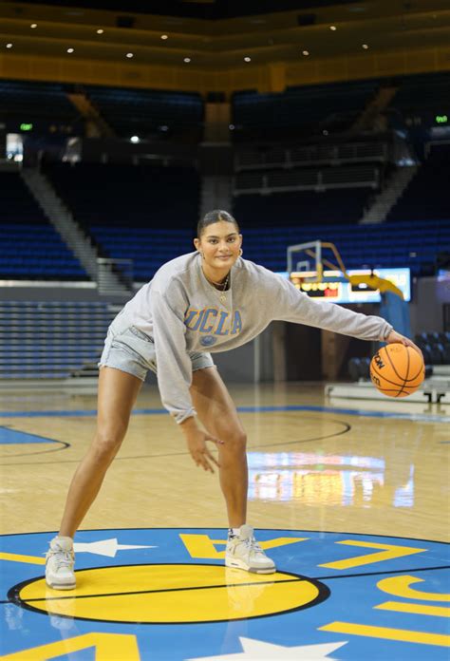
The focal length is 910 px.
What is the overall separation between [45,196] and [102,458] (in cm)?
2272

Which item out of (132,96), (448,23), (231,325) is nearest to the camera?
(231,325)

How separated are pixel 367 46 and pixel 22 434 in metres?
18.2

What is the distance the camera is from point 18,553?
13.9 ft

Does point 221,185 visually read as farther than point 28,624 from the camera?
Yes

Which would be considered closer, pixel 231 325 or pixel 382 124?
pixel 231 325

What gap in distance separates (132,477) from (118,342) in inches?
123

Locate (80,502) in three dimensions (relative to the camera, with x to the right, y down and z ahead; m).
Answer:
(-0.60, 0.72, 3.79)

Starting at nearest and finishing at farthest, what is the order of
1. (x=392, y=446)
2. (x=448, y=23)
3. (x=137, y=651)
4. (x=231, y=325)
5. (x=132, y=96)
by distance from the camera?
(x=137, y=651) → (x=231, y=325) → (x=392, y=446) → (x=448, y=23) → (x=132, y=96)

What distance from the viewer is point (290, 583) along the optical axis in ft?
12.0

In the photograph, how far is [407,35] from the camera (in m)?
23.8

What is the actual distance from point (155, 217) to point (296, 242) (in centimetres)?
438

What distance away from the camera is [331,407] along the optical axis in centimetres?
1442

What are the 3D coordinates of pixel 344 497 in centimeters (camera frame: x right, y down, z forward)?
(77, 107, 585)

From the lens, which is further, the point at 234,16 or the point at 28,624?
the point at 234,16

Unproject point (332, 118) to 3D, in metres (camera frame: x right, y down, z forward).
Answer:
(3.08, -6.06, 25.92)

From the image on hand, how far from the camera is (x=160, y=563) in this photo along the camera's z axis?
399 cm

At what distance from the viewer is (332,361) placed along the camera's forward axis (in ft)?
85.3

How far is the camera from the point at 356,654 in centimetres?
276

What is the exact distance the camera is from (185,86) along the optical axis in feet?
88.7

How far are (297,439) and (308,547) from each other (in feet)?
17.6

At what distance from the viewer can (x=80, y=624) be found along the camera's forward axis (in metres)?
3.09

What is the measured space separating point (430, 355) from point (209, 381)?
15.4 meters
